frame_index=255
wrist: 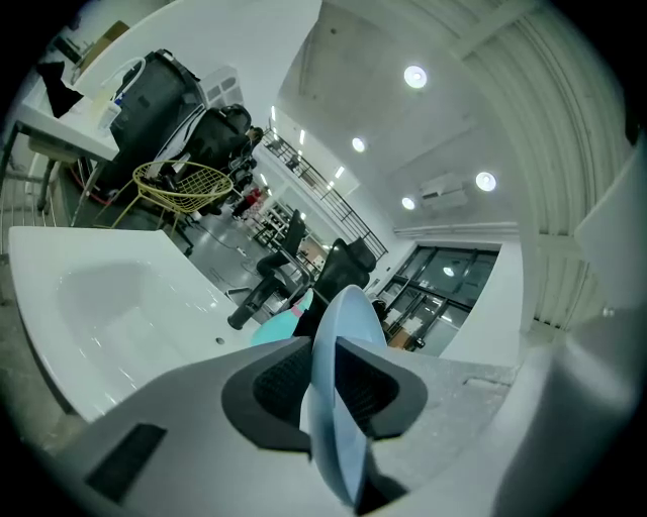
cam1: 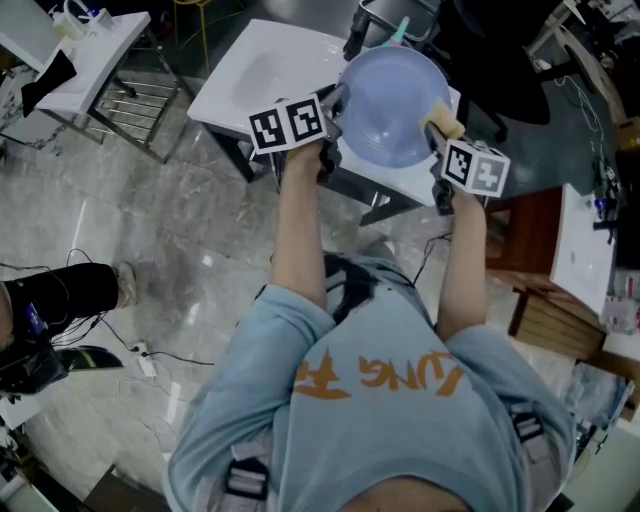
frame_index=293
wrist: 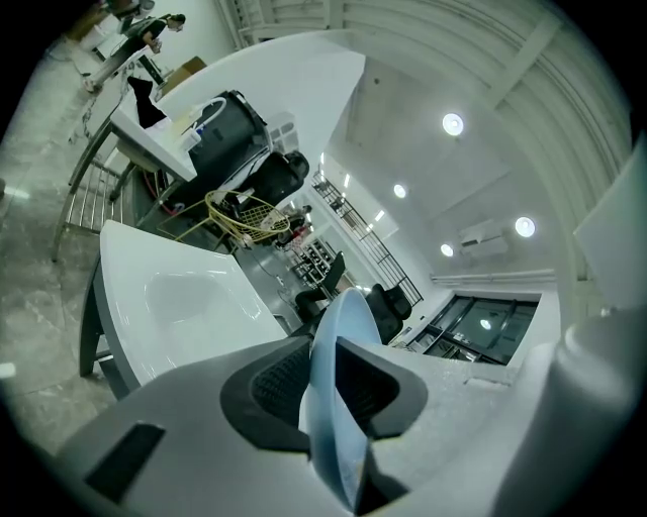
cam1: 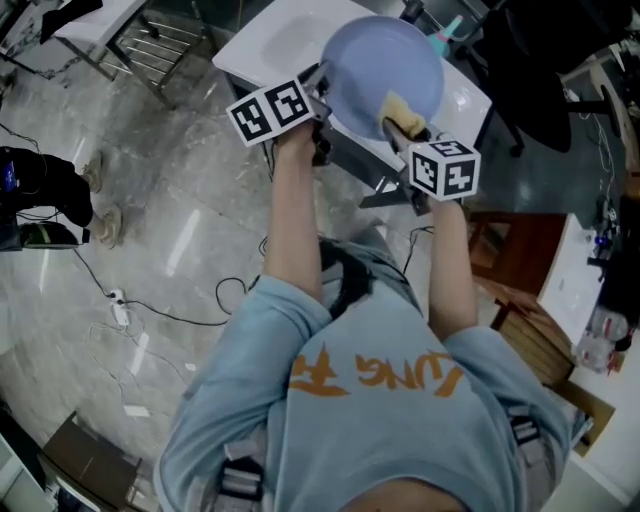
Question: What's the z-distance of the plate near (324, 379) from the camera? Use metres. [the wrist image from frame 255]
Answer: 0.08 m

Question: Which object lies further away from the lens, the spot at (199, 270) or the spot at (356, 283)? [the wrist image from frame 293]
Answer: The spot at (356, 283)

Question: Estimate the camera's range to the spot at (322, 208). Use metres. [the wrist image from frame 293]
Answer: 5.95 m

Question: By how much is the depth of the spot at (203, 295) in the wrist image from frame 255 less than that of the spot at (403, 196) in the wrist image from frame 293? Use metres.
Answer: 4.54 m

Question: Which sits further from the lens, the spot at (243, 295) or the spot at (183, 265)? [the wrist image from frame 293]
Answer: The spot at (243, 295)

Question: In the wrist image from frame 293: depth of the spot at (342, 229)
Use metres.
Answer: 5.83 m

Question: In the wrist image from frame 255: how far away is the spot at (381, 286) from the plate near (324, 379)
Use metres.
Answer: 5.72 m

